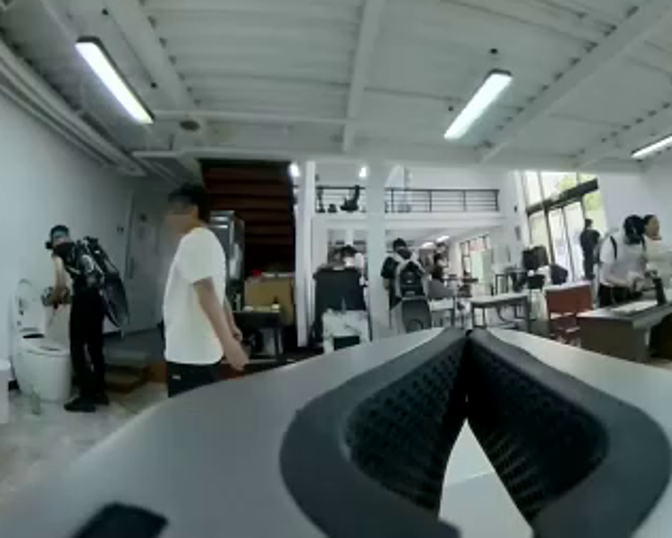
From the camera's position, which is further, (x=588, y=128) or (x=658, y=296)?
(x=588, y=128)

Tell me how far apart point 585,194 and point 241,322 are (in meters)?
5.183

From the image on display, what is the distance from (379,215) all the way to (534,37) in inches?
103.70

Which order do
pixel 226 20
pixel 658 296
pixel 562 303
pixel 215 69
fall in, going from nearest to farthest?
pixel 658 296, pixel 226 20, pixel 215 69, pixel 562 303

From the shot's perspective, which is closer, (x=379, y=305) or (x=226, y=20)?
(x=226, y=20)

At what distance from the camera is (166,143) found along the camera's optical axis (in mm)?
3784

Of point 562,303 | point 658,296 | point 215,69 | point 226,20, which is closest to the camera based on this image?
point 658,296

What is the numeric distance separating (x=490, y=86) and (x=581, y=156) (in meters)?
3.138

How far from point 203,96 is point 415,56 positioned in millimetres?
2149

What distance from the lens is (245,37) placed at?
2.092 meters

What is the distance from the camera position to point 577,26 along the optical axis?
138.5cm

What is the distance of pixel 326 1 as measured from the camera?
1657 mm

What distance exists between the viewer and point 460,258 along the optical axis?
16.353ft

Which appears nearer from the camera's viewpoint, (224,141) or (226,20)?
(226,20)

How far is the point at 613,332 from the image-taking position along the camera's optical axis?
1.490 meters

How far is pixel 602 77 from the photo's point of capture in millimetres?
1892

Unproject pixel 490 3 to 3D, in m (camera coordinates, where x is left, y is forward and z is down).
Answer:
(-0.861, 1.407, -1.671)

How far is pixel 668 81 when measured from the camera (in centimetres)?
165.6

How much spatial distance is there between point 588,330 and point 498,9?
7.462 ft

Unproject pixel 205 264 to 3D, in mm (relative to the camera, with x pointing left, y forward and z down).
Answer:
(624, 1641, -3)

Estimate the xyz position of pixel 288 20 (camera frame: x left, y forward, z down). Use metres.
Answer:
(0.459, 1.878, -1.633)

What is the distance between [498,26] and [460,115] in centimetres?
89.4

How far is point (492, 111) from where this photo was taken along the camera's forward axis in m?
2.848
